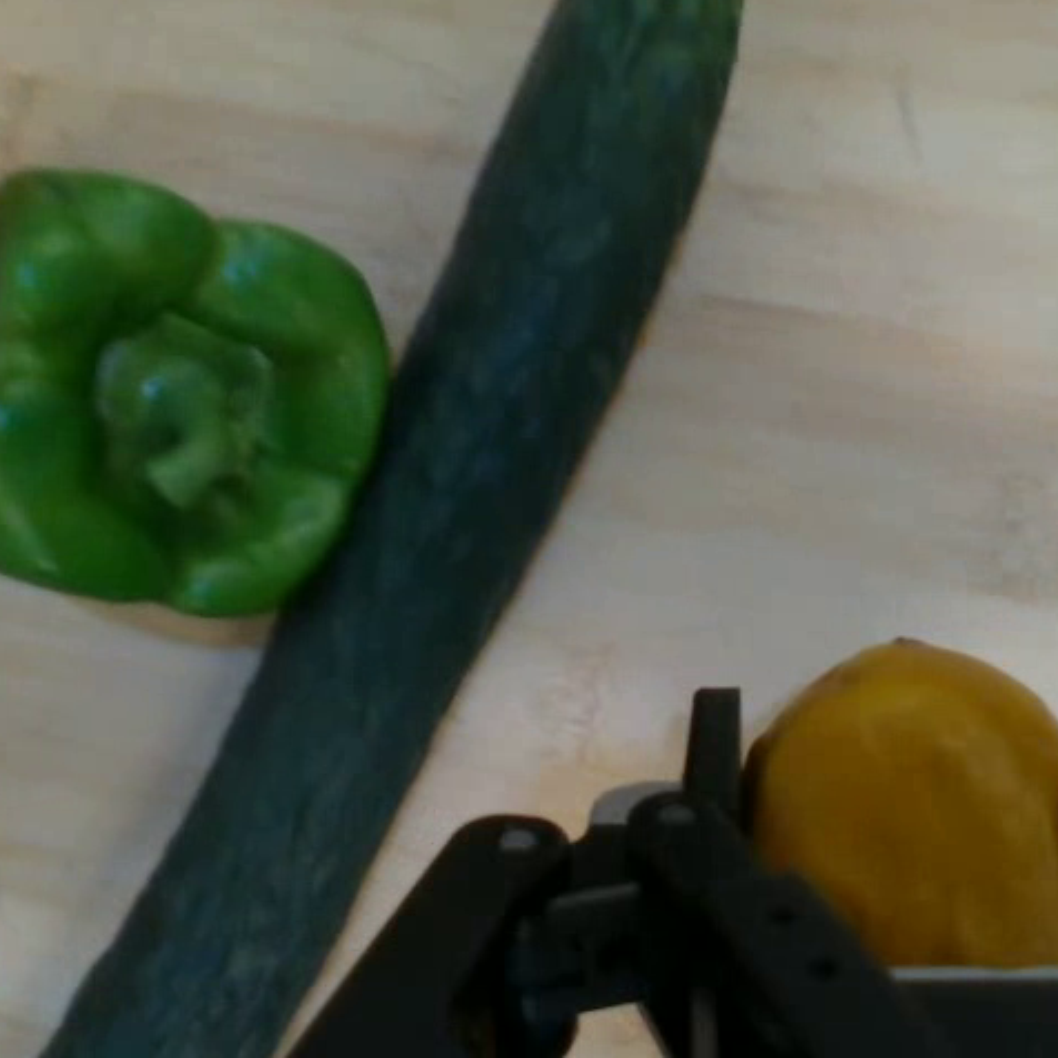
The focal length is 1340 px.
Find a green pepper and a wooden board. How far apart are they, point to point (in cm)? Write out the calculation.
Green pepper: at (165, 374), depth: about 21.8 cm
Wooden board: at (994, 385), depth: about 26.8 cm
Difference in the image plane: about 14.7 cm
Depth difference = 26.8 - 21.8 = 5.0 cm
Straight-line distance = sqrt(difference in the image plane^2 + depth difference^2) = sqrt(14.7^2 + 5.0^2) = 15.5 cm
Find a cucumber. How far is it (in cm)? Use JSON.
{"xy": [594, 167], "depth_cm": 24.9}
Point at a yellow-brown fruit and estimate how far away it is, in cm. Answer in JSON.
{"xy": [916, 774], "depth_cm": 15.5}
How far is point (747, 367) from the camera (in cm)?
27.6
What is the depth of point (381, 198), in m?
0.292
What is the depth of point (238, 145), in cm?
29.8
